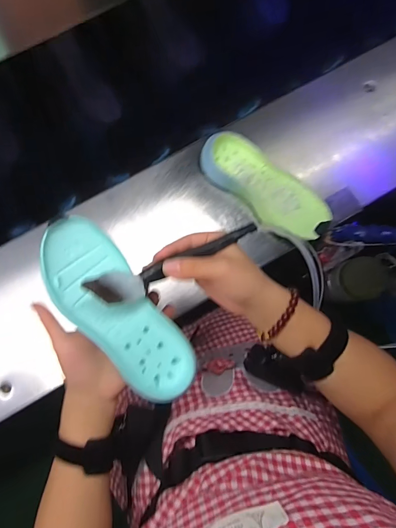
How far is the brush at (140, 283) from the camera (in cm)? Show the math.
Edge pixels: (85, 289), (257, 229)
Physical size across the view ≈ 17.3 cm
Size in the image = √((257 - 85)² + (289 - 229)²) = 182 px
Focal length ≈ 340 px
Distance from the camera = focal length · physical size / size in the image = 340 · 17.3 / 182 = 32.3 cm
